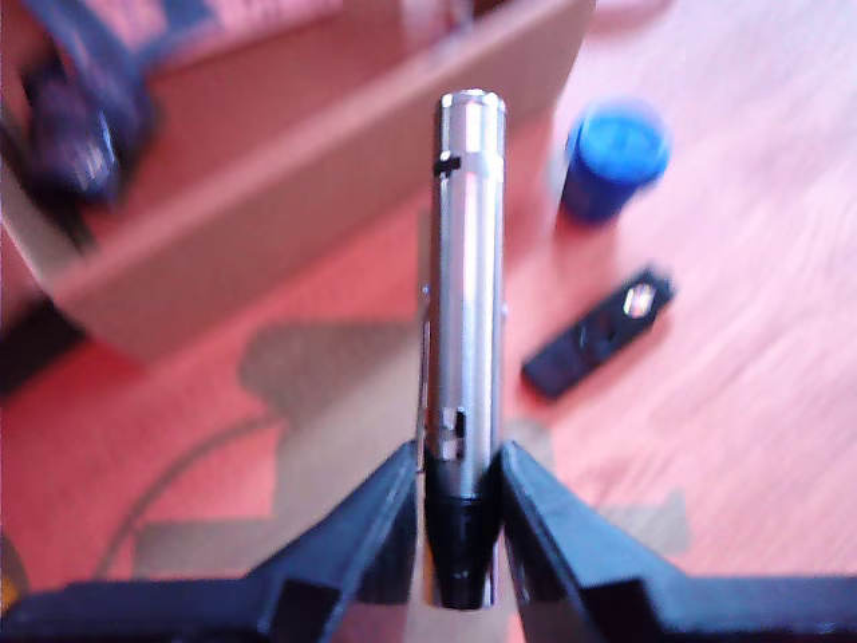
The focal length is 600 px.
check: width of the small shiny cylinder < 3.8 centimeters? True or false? True.
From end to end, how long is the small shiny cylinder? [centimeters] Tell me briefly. I'd say 11 centimeters.
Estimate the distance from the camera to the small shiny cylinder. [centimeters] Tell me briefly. 13 centimeters or so.
